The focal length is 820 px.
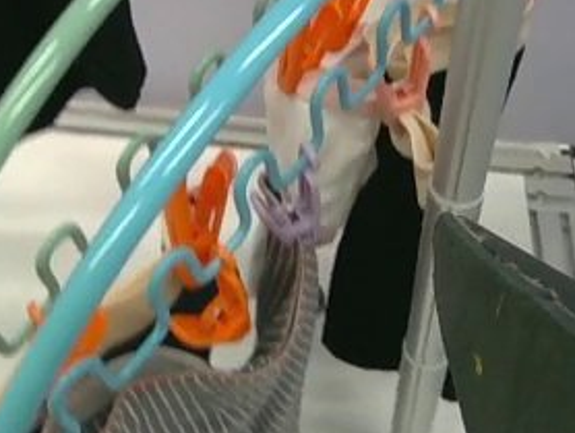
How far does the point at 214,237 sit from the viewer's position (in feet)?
1.199

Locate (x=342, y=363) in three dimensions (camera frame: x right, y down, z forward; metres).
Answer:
(0.044, 0.120, 0.700)

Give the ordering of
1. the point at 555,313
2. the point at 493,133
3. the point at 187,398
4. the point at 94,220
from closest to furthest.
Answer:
the point at 555,313 → the point at 493,133 → the point at 187,398 → the point at 94,220

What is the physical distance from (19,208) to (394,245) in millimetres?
407

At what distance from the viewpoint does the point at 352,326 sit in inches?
22.30

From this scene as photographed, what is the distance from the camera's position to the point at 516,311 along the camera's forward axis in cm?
11.2

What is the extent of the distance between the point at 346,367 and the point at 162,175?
1.650ft

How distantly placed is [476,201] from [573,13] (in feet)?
1.437

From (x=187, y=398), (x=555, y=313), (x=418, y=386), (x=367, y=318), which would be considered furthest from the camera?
(x=367, y=318)

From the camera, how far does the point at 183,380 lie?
37.3 cm

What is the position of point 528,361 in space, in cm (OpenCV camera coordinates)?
(3.0, 1.8, 10.9)

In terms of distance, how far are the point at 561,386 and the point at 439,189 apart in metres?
0.223

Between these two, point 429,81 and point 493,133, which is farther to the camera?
point 429,81

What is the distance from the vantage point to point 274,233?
37.0cm

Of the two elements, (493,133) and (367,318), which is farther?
(367,318)

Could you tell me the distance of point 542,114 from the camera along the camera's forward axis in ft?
2.605

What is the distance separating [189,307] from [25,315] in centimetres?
40.2

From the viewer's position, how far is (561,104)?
78.0 cm

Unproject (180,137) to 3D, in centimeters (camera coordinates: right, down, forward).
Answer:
(-2.9, -2.2, 22.2)

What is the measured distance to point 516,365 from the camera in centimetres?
11.3

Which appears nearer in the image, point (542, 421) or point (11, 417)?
point (542, 421)

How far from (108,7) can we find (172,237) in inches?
5.59

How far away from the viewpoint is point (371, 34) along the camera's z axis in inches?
17.54
